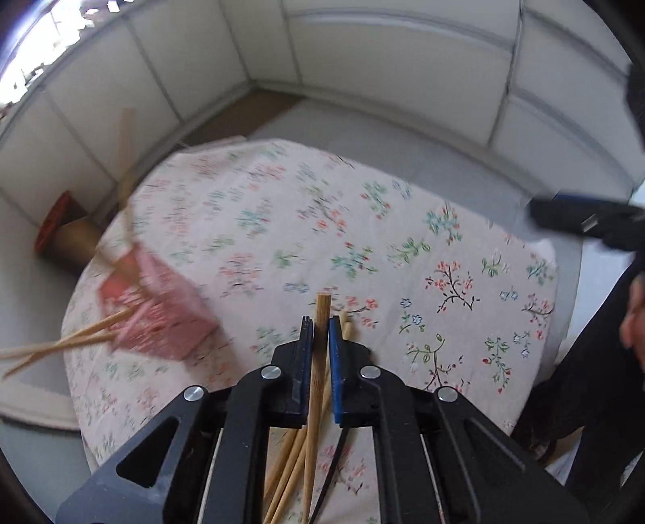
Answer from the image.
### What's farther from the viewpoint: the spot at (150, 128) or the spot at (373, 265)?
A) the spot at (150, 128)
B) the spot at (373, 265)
A

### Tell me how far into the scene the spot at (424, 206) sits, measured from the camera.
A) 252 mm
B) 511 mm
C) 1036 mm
A

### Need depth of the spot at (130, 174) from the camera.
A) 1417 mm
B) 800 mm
B

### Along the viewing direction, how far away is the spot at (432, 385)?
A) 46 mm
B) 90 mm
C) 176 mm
C

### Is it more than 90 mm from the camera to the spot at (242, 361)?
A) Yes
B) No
A

